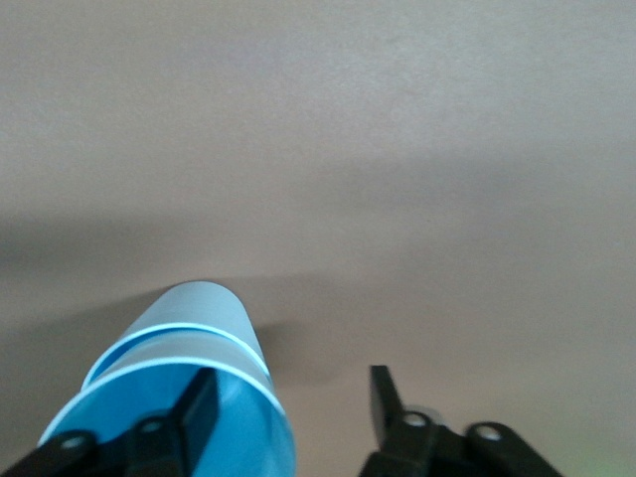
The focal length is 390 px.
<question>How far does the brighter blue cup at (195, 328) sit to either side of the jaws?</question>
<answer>left by 0.038 meters</answer>
